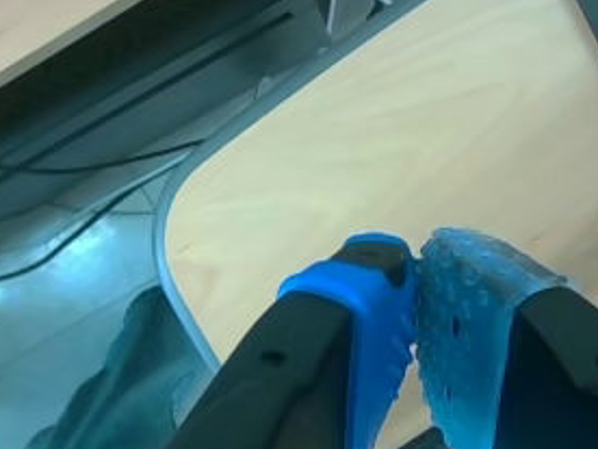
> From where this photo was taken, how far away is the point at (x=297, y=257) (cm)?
42.1
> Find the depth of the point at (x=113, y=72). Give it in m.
0.593
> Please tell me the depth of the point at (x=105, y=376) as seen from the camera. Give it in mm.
976
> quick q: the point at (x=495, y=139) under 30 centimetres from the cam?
no
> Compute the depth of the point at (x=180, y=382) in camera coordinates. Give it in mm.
1039
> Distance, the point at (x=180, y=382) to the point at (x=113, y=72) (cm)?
53.6
